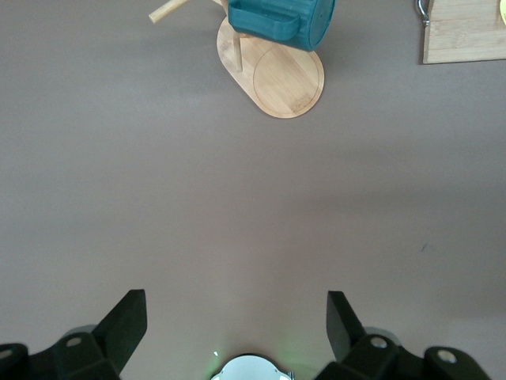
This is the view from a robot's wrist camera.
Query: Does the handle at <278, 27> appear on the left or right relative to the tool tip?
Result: The handle at <278, 27>? right.
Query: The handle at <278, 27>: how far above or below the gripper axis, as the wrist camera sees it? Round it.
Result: It's 21 centimeters up.
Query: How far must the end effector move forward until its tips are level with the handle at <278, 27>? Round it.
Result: The handle at <278, 27>: 16 centimeters.
